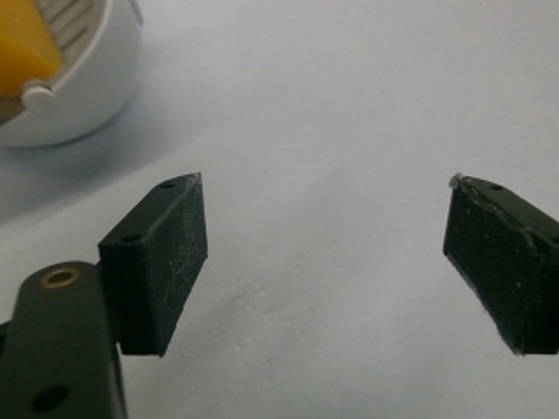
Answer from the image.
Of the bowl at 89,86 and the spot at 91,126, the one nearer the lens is the bowl at 89,86.
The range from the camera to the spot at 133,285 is 0.076 m.
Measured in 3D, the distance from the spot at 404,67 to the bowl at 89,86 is 0.167 m.
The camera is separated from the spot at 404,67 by 0.218 m.
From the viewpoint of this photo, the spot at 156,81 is 0.194 m away.
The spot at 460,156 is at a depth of 0.193 m.
